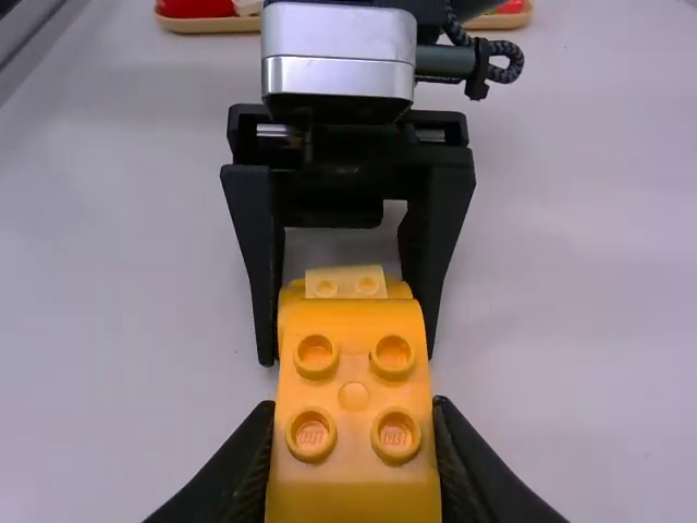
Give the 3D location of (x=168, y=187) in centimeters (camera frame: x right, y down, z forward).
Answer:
(-11.2, -4.9, 26.3)

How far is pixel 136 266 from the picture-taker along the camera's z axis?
223mm

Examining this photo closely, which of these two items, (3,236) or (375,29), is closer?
(375,29)

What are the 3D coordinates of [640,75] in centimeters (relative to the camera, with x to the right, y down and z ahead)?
(25.2, -16.5, 36.6)

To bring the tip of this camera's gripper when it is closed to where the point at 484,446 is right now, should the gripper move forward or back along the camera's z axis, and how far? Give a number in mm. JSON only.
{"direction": "back", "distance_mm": 26}

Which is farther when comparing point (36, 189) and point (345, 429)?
point (36, 189)

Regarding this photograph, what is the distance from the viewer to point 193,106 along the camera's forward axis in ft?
1.062

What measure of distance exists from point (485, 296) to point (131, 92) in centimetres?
31.2

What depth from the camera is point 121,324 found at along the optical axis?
200 millimetres

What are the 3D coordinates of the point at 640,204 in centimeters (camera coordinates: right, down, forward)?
(17.8, -3.8, 25.9)

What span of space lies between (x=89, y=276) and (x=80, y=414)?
7.6cm

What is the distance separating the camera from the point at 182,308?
206mm

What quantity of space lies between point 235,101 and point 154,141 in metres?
0.071

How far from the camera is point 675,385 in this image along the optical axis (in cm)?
18.4

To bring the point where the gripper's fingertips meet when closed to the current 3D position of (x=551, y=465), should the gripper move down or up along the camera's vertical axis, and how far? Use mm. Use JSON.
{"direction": "down", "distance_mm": 41}

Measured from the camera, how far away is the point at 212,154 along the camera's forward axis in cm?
28.6

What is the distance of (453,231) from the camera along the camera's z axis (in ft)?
0.560

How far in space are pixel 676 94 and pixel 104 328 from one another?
1.462 ft

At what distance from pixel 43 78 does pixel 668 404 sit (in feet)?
1.554

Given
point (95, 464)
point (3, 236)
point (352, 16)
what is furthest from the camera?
point (3, 236)

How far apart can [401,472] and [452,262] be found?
0.159 meters

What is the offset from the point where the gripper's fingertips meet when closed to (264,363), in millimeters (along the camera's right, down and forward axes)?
(-37, 6, 84)

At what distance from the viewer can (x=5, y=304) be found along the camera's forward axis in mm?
206

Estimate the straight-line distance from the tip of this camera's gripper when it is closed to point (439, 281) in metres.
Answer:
0.090

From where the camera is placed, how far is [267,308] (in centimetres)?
16.8

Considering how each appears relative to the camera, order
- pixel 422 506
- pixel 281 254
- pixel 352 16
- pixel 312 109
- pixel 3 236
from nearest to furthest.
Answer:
pixel 422 506 → pixel 352 16 → pixel 312 109 → pixel 281 254 → pixel 3 236

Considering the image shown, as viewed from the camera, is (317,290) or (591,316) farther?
(591,316)
